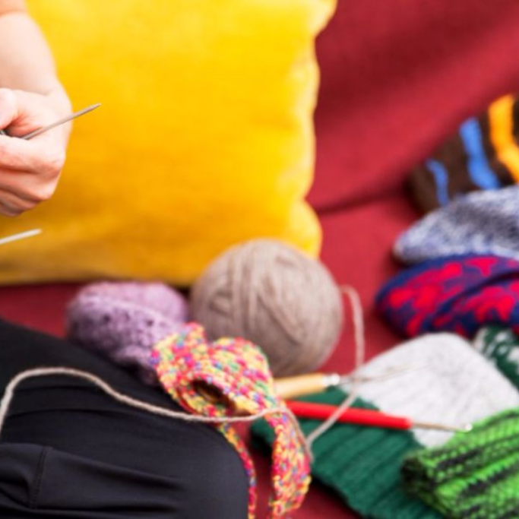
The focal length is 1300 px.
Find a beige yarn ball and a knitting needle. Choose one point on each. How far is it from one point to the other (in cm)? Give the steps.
Beige yarn ball: pixel (270, 304), depth ≈ 100.9 cm
Knitting needle: pixel (368, 418), depth ≈ 97.5 cm
Difference in the image plane ≈ 11.0 cm
Depth difference = 100.9 - 97.5 = 3.4 cm
Distance = √(difference in the image plane² + depth difference²) = √(11.0² + 3.4²) = 11.5 cm
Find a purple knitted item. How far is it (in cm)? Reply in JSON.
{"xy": [126, 321], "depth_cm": 93.9}
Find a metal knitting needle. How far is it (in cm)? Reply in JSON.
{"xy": [62, 121], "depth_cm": 79.0}
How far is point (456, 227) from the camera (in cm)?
111.4
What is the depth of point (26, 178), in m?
0.801
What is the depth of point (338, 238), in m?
1.187
